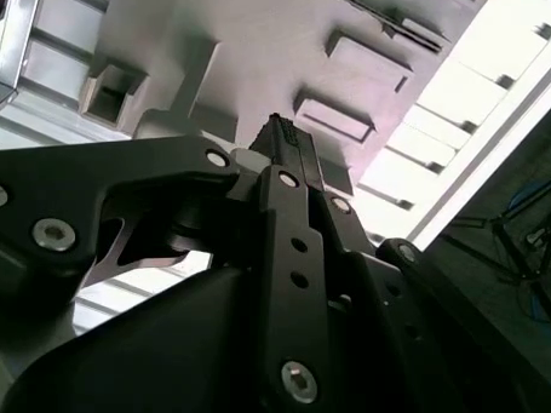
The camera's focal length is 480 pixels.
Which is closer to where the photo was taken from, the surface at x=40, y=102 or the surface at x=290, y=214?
the surface at x=290, y=214
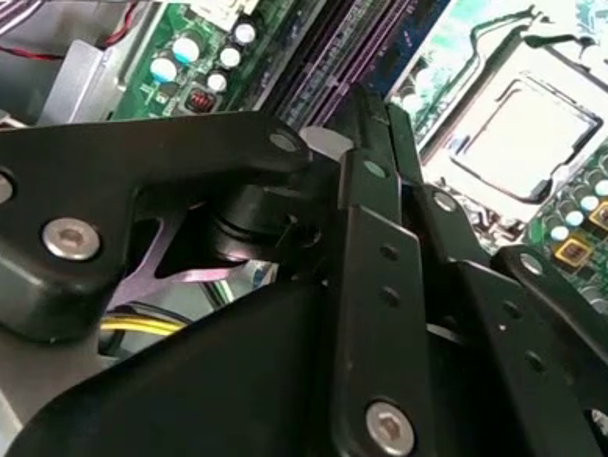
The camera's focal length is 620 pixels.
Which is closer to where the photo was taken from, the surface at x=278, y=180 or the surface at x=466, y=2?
the surface at x=278, y=180
